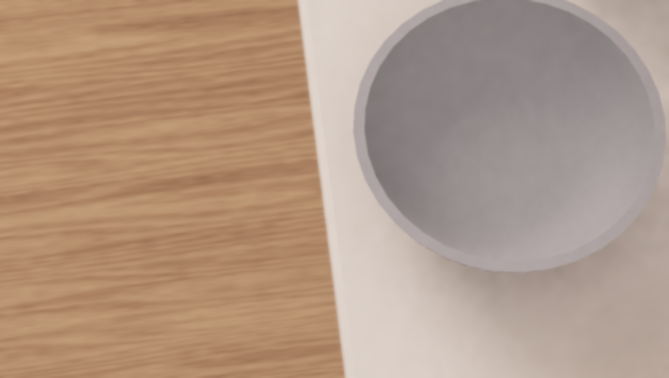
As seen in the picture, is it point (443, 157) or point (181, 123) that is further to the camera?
point (181, 123)

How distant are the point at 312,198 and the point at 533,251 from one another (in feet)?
2.25

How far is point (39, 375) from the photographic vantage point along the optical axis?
1024 mm

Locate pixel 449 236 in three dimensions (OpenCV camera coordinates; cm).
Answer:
(3.1, 1.3, 39.4)

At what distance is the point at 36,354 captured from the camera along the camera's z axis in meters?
1.03

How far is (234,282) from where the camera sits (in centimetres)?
104.8

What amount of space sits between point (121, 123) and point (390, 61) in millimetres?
719

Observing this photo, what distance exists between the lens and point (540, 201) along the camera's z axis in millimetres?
404

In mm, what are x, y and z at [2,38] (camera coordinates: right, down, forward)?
(-256, -116, 1126)

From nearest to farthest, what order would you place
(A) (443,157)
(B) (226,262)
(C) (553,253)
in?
(C) (553,253) < (A) (443,157) < (B) (226,262)

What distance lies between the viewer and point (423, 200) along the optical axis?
1.319ft

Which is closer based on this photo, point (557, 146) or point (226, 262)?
point (557, 146)

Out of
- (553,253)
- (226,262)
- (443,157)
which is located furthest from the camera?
(226,262)

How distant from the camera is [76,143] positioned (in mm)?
1092

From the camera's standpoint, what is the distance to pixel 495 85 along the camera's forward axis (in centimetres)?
41.7

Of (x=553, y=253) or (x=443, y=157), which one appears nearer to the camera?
(x=553, y=253)

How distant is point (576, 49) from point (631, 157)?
3.5 cm

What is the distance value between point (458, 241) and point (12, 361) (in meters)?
0.69

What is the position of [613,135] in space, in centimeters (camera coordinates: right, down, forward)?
(7.7, -1.5, 40.4)

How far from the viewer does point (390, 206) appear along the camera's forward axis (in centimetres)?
38.1

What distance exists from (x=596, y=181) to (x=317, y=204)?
26.49 inches

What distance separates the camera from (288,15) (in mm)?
1130

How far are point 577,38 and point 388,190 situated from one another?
2.75 inches
